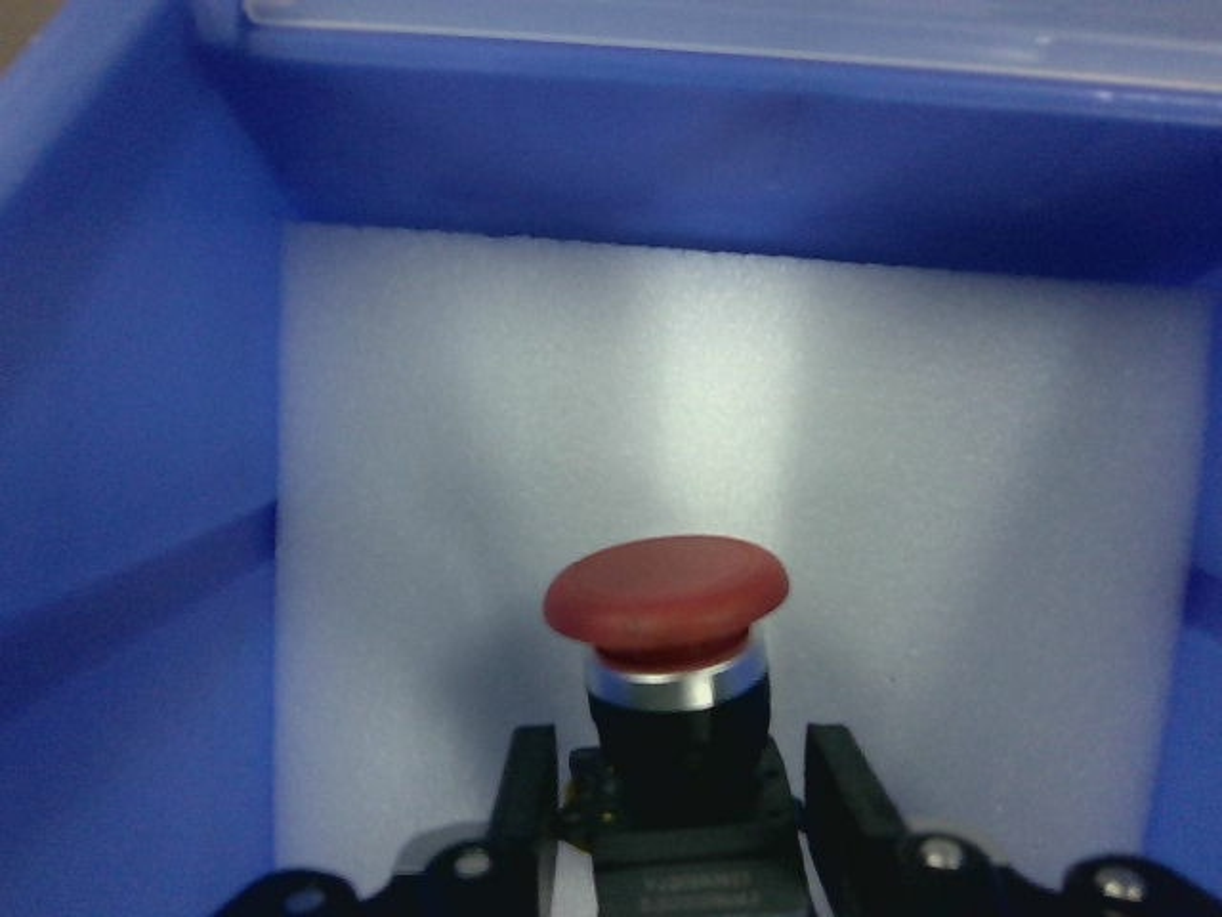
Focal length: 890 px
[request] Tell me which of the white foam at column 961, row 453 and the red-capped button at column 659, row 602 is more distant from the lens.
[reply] Farther: the white foam
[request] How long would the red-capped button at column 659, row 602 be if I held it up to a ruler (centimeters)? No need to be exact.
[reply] About 4 cm, I think.
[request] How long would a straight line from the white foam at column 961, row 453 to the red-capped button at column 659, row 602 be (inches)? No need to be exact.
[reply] About 3 in.
